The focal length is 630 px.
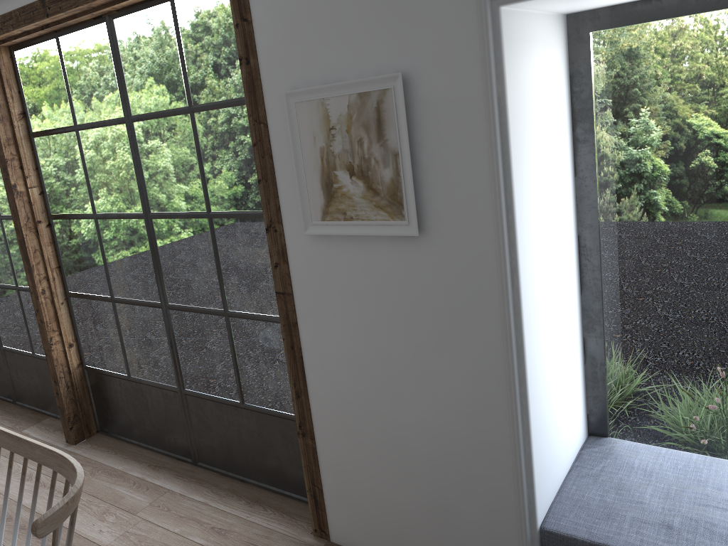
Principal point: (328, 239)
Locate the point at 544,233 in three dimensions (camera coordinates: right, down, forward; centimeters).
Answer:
(66, -2, 190)

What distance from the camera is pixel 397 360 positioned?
2038mm

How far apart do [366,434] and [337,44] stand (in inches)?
51.6

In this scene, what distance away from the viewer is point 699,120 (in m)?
1.90

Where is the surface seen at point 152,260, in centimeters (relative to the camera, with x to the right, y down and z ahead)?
(-81, 10, 290)

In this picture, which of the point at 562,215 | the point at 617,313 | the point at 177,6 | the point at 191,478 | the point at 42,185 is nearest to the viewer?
the point at 562,215

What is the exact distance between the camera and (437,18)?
1.68 meters

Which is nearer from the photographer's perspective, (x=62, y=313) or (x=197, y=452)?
(x=197, y=452)

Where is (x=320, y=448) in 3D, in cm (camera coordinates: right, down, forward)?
(-2, 78, 235)

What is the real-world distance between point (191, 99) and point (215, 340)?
1.05m

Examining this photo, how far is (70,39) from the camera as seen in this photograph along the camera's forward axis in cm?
286

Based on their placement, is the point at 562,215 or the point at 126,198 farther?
the point at 126,198

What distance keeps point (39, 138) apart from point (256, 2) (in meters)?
1.75

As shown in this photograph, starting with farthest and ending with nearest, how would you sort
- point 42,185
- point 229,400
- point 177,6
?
point 42,185
point 229,400
point 177,6

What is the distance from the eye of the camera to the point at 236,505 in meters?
2.75

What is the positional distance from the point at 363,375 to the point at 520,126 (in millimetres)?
964

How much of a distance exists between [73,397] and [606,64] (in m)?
3.10

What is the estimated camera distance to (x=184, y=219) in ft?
8.88

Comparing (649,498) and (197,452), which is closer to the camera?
(649,498)

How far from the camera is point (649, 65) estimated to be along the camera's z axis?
1938mm

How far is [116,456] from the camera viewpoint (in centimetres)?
332

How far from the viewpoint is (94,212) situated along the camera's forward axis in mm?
3083

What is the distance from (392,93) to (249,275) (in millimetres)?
1078
